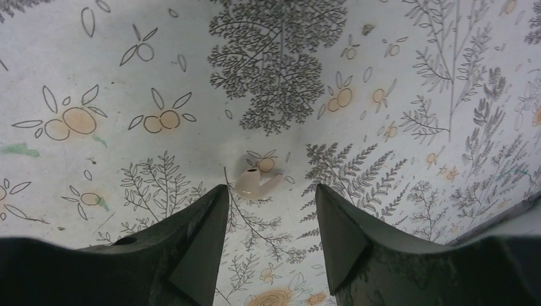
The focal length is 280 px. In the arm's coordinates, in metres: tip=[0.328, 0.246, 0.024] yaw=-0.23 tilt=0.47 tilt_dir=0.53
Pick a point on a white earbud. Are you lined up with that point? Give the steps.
White earbud: at (249, 189)
Spot straight below the gripper: (260, 170)
Error right in the picture: about -0.007 m
Error up in the picture: about -0.012 m
Picture right, in the arm's axes = (cos(yaw), sin(yaw)) = (cos(-0.23), sin(-0.23)) = (0.974, -0.228)
Picture up, in the arm's axes = (-sin(yaw), cos(yaw)) = (0.228, 0.974)
Move = error right * picture right + error up * picture up = -0.007 * (0.974, -0.228) + (-0.012) * (0.228, 0.974) = (-0.010, -0.010) m
New position = tip + move = (0.328, 0.246) + (-0.010, -0.010) = (0.318, 0.236) m
Distance to move = sqrt((-0.010)^2 + (-0.010)^2) = 0.014 m
Lined up (within 0.02 m)? 0.014 < 0.02, so yes
